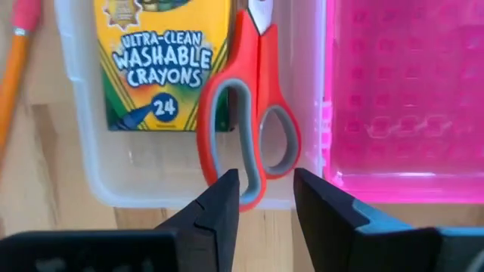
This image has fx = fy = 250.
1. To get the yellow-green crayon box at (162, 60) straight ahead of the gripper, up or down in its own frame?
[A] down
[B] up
[B]
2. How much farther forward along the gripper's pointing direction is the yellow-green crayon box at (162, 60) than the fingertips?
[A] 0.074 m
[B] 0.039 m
[B]
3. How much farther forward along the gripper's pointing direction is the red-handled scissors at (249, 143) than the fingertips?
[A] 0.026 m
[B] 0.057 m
[A]
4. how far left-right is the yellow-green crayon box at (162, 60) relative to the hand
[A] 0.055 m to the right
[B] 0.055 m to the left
[B]
